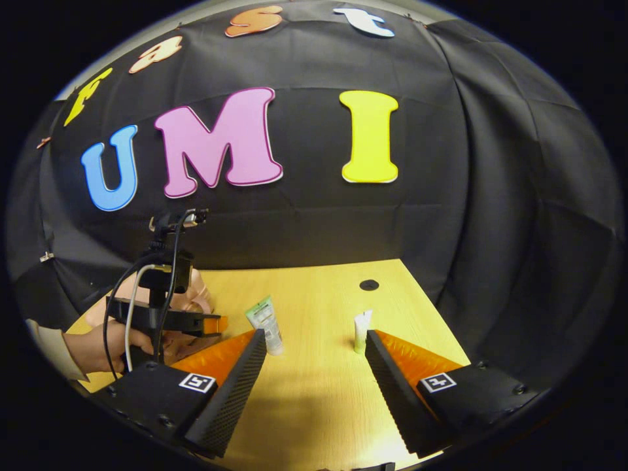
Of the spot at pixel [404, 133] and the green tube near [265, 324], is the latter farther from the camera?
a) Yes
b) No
b)
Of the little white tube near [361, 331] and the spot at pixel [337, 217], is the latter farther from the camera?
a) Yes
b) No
a)
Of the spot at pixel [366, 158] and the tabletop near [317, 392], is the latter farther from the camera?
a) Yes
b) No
b)
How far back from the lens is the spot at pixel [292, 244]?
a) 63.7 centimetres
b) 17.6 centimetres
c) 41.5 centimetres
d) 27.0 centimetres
a)
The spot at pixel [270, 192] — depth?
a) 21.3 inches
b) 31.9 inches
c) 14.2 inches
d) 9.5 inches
a)
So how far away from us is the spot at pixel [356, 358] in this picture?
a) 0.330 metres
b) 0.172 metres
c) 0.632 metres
a)
